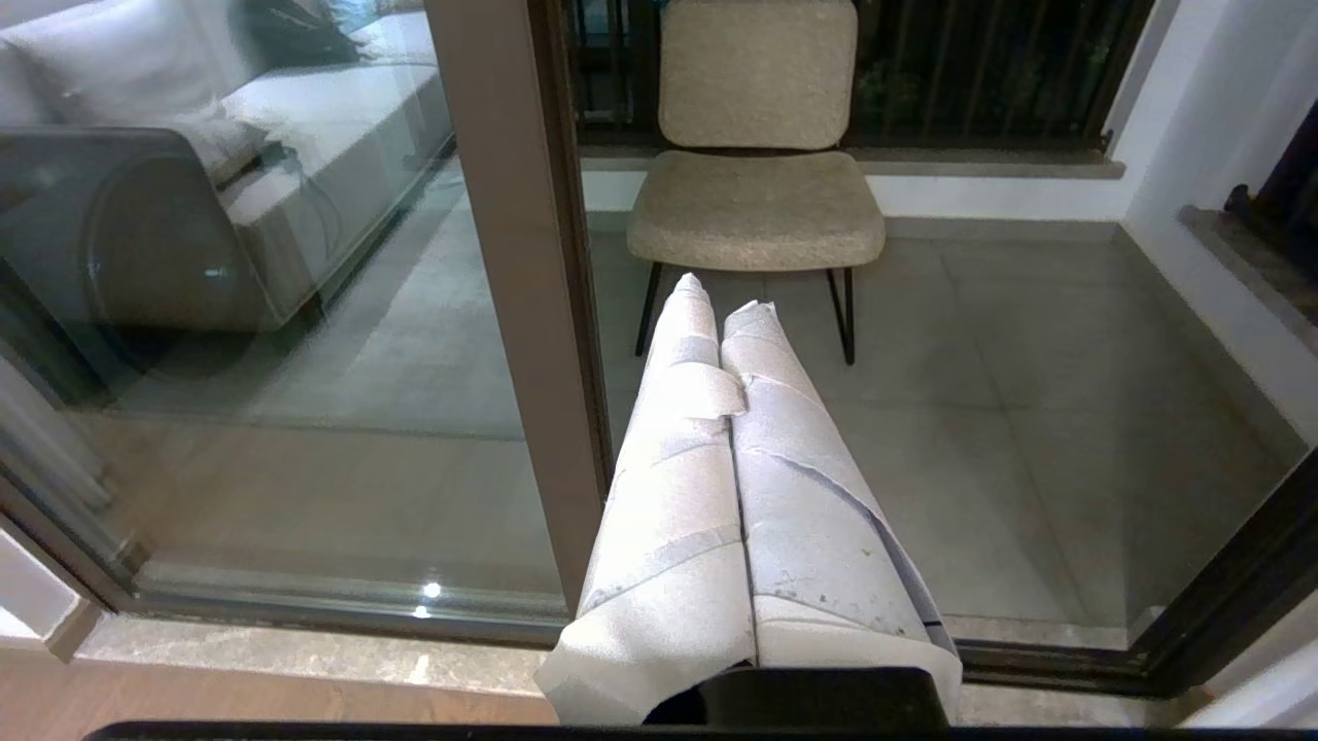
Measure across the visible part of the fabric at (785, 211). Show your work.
Real size ≈ 58.2 cm
Edges: (633, 210), (879, 212)
Size in pixels = √((879 - 633)² + (212 - 210)²) = 246 px
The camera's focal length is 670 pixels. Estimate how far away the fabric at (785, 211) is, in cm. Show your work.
Distance = focal length · real size / size in pixels = 670 · 58.2 / 246 = 158.5 cm
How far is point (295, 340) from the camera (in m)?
0.766
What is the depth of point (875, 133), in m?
2.047
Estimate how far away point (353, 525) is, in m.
1.009
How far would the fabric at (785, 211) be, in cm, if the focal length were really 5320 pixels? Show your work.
Distance = focal length · real size / size in pixels = 5320 · 58.2 / 246 = 1258.6 cm
